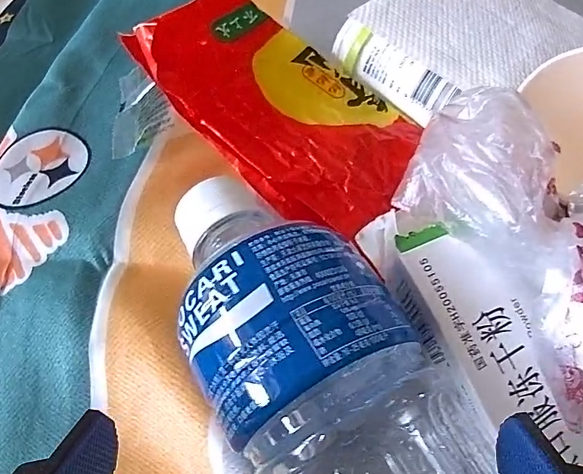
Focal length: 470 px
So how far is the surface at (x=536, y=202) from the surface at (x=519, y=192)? 0.6 centimeters.
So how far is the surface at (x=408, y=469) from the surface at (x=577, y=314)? 6.1 centimeters.
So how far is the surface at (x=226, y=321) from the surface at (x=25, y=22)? 41.0 centimeters.
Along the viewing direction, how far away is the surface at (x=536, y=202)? 12.0 centimeters.
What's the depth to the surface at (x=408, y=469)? 10.1 centimeters.
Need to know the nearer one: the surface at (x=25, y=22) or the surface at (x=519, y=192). The surface at (x=519, y=192).
